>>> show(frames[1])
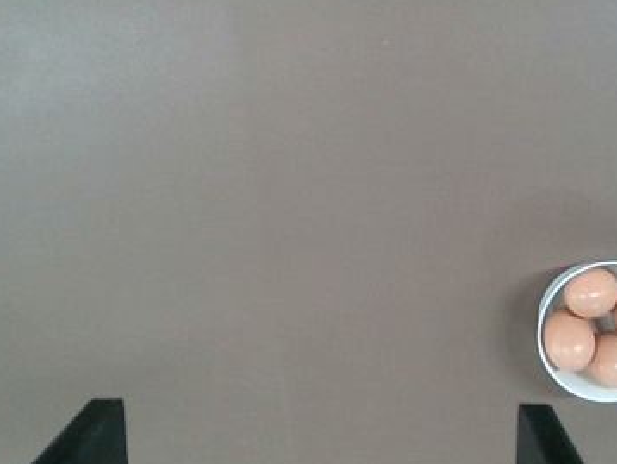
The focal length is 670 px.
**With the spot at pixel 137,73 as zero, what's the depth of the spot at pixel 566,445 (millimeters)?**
About -442 millimeters

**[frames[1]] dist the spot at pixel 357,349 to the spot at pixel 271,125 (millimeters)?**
About 210 millimeters

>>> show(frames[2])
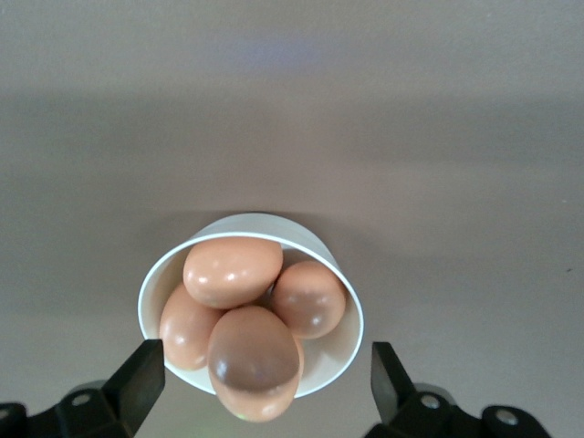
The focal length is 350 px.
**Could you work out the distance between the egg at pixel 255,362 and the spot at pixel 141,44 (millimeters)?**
About 162 millimeters

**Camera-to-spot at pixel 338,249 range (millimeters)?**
About 217 millimeters

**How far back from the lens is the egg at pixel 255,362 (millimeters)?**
About 165 millimeters

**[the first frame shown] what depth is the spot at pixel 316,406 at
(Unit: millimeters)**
About 612 millimeters

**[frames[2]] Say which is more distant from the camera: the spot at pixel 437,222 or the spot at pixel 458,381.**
The spot at pixel 458,381

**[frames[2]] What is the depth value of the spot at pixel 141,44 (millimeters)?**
About 169 millimeters

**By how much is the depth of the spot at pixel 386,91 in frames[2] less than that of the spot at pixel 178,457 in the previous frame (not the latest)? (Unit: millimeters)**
461 millimeters

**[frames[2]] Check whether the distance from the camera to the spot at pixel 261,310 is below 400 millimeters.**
Yes

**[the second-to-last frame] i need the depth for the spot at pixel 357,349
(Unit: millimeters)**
About 597 millimeters

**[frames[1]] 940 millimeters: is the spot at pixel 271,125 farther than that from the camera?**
No

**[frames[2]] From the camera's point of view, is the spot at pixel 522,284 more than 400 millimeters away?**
No

